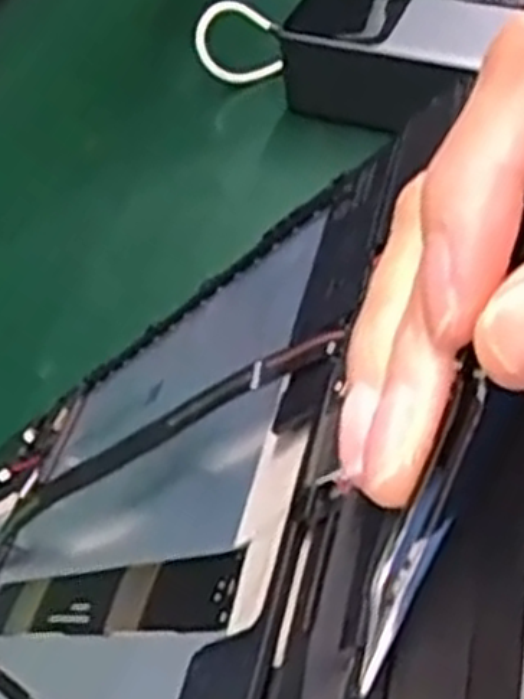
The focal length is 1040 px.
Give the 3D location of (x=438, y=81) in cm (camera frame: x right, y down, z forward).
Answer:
(8.1, -12.3, 46.3)

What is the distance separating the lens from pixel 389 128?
0.50 m

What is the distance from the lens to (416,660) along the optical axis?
0.14 m

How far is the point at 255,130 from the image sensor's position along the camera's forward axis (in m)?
0.52

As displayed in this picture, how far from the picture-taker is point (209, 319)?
276mm

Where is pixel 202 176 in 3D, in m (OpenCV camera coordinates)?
(-0.029, -0.085, 0.506)

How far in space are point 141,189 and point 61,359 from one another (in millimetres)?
112

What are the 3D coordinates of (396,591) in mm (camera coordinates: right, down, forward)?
(16, 28, 130)

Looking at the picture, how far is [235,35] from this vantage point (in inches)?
20.66

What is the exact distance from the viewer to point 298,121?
51.3cm

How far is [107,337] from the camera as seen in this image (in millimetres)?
439

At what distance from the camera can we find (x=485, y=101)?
0.418 ft

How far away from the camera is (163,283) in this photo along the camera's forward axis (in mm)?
455
